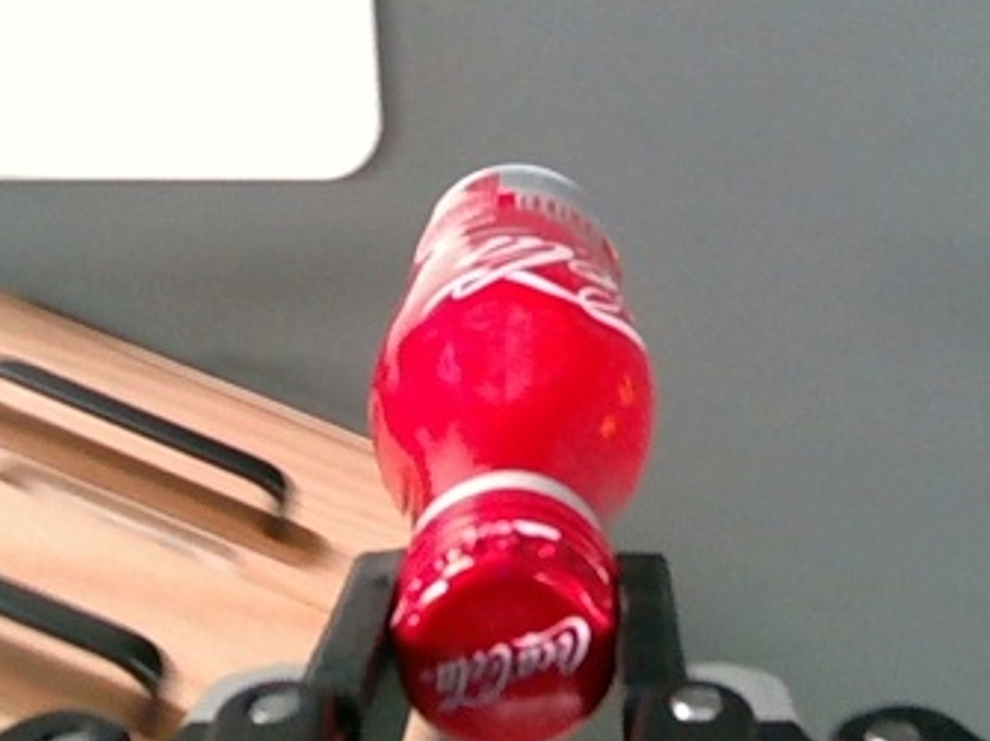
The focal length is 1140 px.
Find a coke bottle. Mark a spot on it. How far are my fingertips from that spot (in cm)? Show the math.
Where the fingertips would meet: pixel (497, 617), depth ≈ 15.5 cm
Coke bottle: pixel (512, 388), depth ≈ 17.1 cm
Forward = object depth - fingertip depth = 17.1 - 15.5 = 1.6 cm
Right of the fingertips ≈ 0.1 cm
Down from the fingertips ≈ -2.9 cm
Distance = √(forward² + right² + down²) = √(1.6² + 0.1² + (-2.9)²) = 3.3 cm
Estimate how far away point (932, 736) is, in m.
0.099
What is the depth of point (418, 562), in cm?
13.3
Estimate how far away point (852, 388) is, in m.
0.621
